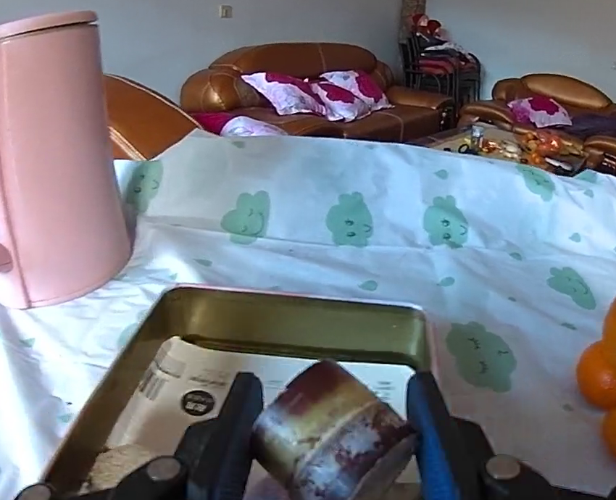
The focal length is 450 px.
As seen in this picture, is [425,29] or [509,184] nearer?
[509,184]

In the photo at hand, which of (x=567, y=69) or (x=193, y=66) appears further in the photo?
(x=567, y=69)

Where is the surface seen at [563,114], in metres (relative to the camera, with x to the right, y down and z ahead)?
(2.053, -1.131, 3.056)

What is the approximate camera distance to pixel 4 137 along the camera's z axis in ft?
0.80

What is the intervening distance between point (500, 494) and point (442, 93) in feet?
13.95

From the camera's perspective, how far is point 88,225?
1.037 ft

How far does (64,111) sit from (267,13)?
10.191ft

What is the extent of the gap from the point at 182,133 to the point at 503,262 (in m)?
1.03

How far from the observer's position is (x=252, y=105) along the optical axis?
8.056 ft

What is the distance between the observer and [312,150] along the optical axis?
0.45 metres

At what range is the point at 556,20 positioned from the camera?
3.37m

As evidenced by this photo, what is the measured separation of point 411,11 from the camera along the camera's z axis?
414.5cm

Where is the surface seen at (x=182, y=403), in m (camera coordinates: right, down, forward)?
(-0.068, 0.082, 0.222)

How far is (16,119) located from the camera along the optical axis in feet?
0.81

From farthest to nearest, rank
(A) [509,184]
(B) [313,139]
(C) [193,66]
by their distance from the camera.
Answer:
1. (C) [193,66]
2. (B) [313,139]
3. (A) [509,184]

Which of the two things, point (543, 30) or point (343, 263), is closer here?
point (343, 263)

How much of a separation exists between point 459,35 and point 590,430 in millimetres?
4674

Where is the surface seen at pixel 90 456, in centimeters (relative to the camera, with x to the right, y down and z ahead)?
(-9.8, 9.0, 16.5)

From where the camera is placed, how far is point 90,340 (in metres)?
0.26

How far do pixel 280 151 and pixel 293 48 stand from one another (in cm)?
286.2

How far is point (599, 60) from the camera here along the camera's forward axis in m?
3.26

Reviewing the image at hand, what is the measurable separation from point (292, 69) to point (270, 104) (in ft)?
1.89

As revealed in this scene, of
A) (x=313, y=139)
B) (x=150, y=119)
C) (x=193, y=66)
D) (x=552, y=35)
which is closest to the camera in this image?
(x=313, y=139)
